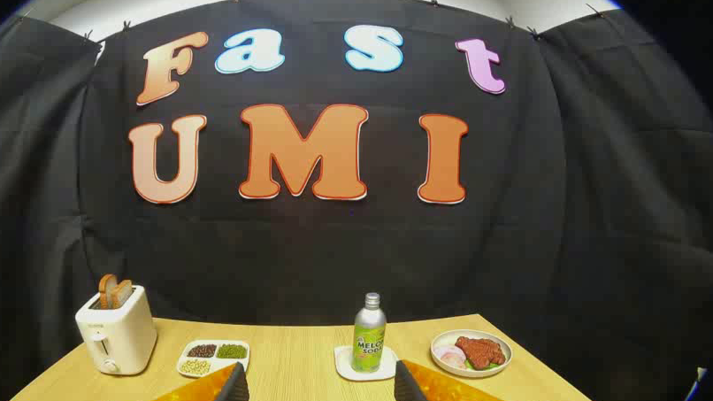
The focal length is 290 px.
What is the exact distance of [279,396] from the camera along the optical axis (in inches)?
15.71

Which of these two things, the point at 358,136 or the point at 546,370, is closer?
the point at 546,370

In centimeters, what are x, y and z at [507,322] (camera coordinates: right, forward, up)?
(57.9, 88.1, -48.0)

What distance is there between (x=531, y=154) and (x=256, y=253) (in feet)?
3.257

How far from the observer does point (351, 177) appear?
81.6 centimetres

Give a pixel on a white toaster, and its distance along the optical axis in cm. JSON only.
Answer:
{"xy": [117, 335], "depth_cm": 34.7}

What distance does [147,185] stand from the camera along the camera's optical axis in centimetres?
74.8

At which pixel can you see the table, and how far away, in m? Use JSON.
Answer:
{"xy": [305, 397], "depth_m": 0.405}

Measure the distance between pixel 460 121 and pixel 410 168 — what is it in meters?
0.255

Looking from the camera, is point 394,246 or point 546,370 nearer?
point 546,370

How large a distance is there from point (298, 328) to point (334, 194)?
1.444 ft

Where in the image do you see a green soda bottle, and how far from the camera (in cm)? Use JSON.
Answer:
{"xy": [369, 340], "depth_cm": 48.6}

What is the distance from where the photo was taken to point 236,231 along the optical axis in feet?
2.588

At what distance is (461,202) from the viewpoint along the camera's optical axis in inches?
33.99

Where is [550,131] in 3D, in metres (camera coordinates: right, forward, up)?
(0.734, 0.887, 0.335)

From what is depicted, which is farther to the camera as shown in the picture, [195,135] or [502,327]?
[502,327]

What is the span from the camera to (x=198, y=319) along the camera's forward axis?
2.545 feet

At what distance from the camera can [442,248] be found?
2.817 ft

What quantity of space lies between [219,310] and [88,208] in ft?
2.187

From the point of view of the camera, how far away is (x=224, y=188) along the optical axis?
779 millimetres
